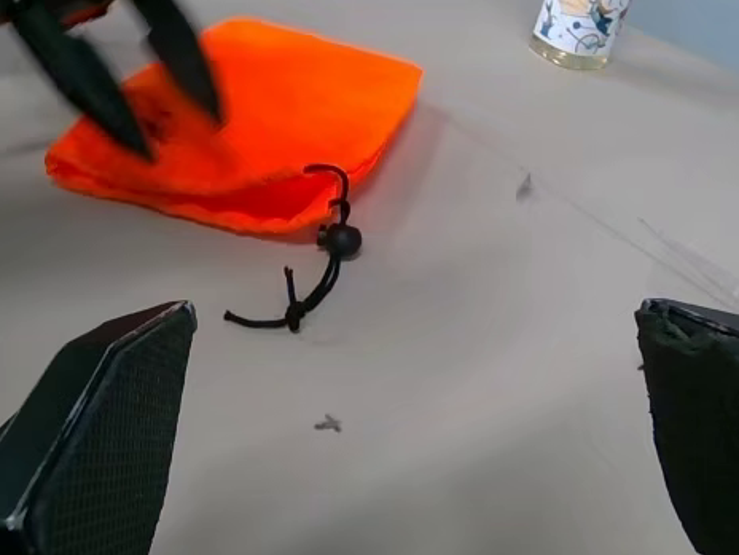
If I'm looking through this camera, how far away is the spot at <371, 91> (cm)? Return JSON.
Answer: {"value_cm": 35.8}
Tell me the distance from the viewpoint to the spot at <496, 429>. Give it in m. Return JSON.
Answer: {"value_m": 0.218}
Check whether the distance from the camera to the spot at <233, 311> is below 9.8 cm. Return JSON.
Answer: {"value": false}
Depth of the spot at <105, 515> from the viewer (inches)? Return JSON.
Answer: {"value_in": 2.6}
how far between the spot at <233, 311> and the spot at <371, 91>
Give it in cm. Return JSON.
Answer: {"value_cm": 17.7}
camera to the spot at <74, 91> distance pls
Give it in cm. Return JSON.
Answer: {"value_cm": 24.7}
